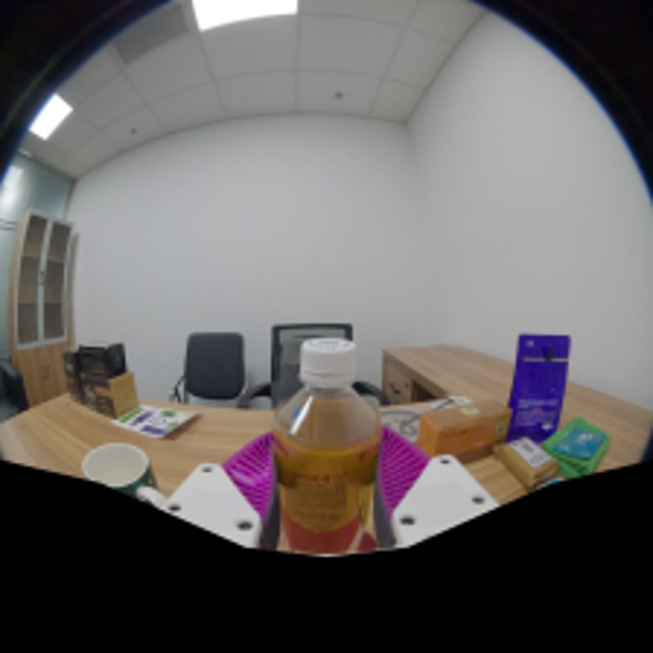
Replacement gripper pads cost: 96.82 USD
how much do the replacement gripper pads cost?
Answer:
The replacement gripper pads cost 96.82 USD.
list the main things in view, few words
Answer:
bottle, mug, chairs, desk, cabinet, boxes, pouches
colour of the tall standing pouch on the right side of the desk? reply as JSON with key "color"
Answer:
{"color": "purple"}
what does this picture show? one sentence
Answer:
A fisheye view of an office where a gripper is at a drink bottle over a wooden desk with a mug, packages and chairs behind it.
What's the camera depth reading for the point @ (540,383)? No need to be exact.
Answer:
0.3m.
